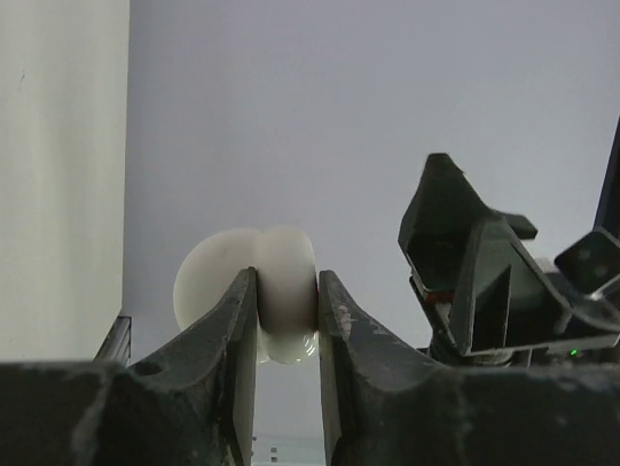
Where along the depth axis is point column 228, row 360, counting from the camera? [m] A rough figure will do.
0.08 m
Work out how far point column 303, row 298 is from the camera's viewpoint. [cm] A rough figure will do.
14 cm
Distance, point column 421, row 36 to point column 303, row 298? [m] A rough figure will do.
0.74 m
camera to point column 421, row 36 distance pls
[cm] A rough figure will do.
76 cm
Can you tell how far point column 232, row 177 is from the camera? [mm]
750 mm
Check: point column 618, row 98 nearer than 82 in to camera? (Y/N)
Y
